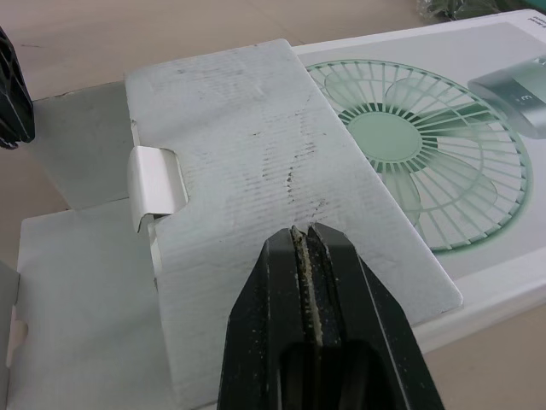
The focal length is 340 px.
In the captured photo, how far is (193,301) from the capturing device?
9.2 centimetres

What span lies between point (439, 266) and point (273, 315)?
0.06 m

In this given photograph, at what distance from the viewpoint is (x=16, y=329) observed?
0.554 ft

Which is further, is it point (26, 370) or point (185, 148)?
point (26, 370)

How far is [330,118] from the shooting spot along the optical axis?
0.13 m

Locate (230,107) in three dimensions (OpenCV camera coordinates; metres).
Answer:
(-0.018, -0.040, 0.137)

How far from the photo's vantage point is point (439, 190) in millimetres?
117

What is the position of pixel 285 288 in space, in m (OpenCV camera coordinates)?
(0.002, 0.017, 0.069)

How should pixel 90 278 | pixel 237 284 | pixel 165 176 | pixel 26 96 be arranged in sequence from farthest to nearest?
pixel 90 278, pixel 26 96, pixel 165 176, pixel 237 284

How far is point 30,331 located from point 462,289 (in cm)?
19.6

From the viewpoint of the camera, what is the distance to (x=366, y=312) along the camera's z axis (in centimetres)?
6.2

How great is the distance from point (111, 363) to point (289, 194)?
126mm

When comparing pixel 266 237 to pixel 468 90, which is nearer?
pixel 266 237

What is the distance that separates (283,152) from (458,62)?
0.374 ft

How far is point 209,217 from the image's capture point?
0.353 feet

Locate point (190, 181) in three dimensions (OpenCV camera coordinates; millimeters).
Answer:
(-29, -9, 116)

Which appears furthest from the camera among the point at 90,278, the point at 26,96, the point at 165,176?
the point at 90,278

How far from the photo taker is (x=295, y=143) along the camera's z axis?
0.12 meters

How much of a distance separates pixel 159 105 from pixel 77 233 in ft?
0.36

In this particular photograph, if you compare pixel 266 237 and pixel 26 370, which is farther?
pixel 26 370

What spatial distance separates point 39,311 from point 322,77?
0.19 metres

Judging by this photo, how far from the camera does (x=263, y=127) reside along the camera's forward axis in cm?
13.0

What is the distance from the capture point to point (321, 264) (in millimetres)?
80
